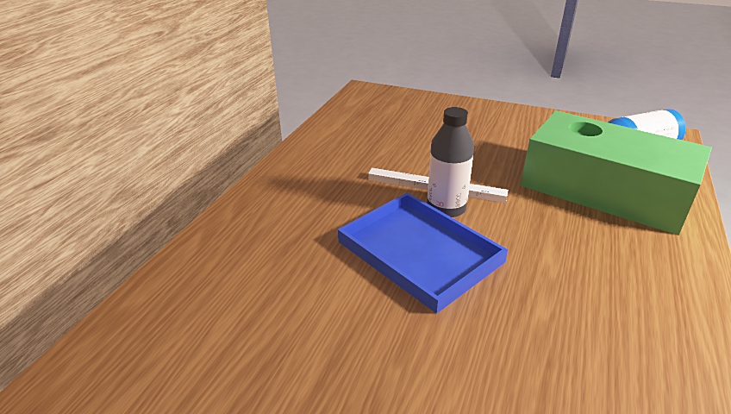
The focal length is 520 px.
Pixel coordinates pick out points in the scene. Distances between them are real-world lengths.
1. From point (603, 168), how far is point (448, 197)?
209 mm
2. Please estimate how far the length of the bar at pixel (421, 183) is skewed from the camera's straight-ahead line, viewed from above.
71 deg
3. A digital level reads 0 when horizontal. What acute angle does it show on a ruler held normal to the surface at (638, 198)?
0 deg
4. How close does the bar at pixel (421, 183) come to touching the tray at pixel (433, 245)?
45 mm
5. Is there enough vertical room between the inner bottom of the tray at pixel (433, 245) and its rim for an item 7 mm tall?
Yes
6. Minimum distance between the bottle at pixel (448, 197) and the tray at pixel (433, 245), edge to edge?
11 mm
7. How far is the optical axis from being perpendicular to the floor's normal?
35 deg
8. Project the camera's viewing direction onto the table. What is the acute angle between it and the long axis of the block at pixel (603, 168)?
55 deg
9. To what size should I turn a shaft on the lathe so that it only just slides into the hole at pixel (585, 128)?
46 mm
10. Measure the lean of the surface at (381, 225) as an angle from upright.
90 deg
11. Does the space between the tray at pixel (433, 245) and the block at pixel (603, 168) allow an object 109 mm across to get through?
Yes
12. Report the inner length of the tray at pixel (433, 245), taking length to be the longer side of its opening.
159 mm
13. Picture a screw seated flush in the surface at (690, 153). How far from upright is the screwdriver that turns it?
0 deg
